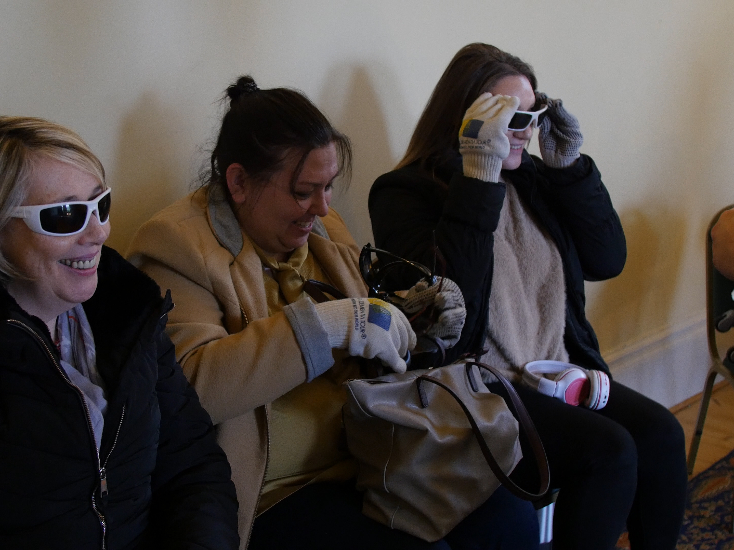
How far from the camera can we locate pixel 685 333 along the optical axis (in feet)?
10.6

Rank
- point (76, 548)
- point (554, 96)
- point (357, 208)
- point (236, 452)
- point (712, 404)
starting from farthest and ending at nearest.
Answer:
point (712, 404) → point (554, 96) → point (357, 208) → point (236, 452) → point (76, 548)

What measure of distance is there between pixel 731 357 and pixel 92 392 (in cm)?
212

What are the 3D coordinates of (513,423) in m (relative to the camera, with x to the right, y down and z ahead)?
(0.27, 0.28, 1.35)

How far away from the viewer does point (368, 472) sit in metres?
1.33

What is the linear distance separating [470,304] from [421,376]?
0.44 metres

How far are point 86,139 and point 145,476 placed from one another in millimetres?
734

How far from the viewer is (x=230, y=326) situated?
4.55ft

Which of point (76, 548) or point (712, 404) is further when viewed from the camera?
point (712, 404)

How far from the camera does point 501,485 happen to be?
1419mm

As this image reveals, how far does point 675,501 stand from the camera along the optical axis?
1735 mm

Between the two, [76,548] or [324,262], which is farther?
[324,262]

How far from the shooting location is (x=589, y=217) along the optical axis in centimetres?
193

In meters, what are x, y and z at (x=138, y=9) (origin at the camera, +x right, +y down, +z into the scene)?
(-0.49, -0.57, 1.52)

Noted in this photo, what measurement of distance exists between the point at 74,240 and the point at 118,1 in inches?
26.9

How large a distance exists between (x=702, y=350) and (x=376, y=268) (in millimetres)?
2239

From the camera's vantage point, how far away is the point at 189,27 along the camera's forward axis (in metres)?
1.61

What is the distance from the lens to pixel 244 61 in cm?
173

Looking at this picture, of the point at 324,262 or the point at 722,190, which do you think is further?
the point at 722,190

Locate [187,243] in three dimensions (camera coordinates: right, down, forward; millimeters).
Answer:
(-342, -60, 1343)

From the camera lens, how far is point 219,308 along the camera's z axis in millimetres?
1382

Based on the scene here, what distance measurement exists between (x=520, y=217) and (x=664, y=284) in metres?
1.49

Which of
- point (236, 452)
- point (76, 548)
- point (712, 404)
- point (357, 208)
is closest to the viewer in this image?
point (76, 548)
